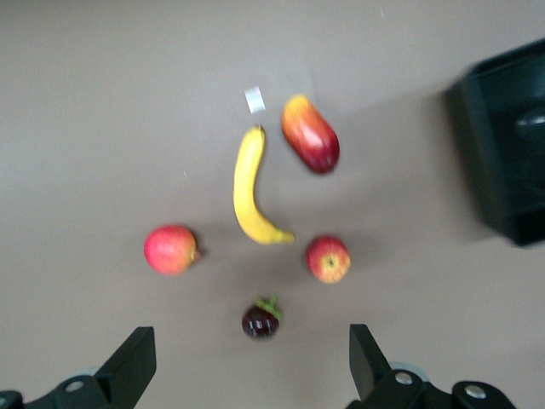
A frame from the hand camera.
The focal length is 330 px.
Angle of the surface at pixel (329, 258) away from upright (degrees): 71
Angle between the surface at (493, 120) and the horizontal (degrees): 0
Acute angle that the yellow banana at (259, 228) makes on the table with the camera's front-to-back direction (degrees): 20
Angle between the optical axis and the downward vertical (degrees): 11
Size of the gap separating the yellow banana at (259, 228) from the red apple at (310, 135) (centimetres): 3
